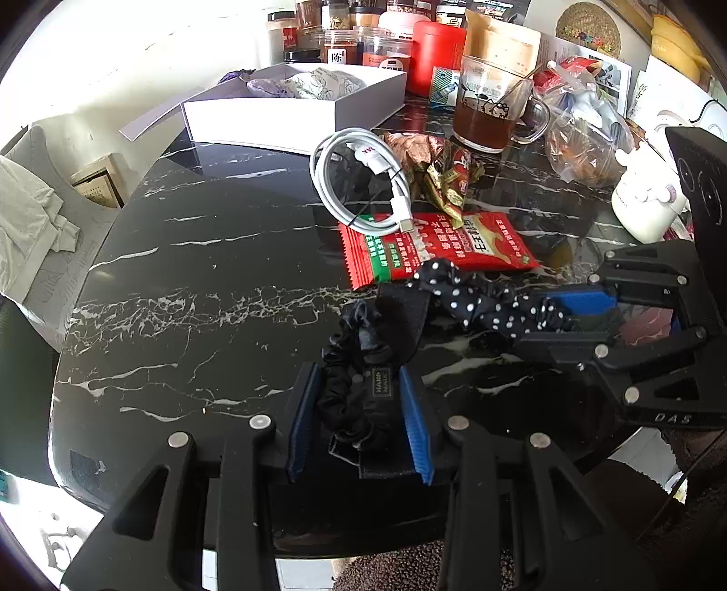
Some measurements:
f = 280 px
[request] Could you check which is nearer to the camera, pixel [250, 344] or pixel [320, 401]?
[reply] Pixel [320, 401].
[request] Which of these is closer to the viewer: pixel [440, 263] or pixel [238, 144]?
[reply] Pixel [440, 263].
[request] Tell me the distance from the viewpoint to pixel [470, 314]. In inches, please. Roughly is fine.
[reply] Around 5 inches.
